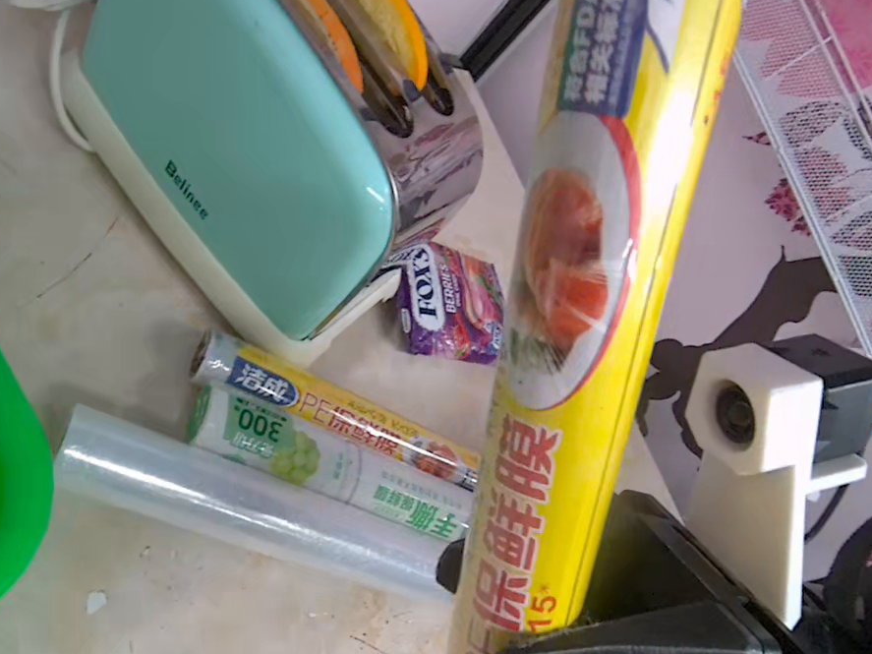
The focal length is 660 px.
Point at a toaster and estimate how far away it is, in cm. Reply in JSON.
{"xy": [286, 158], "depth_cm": 41.5}
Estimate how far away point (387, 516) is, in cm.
50.1
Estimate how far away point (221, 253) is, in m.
0.48
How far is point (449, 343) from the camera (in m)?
0.65
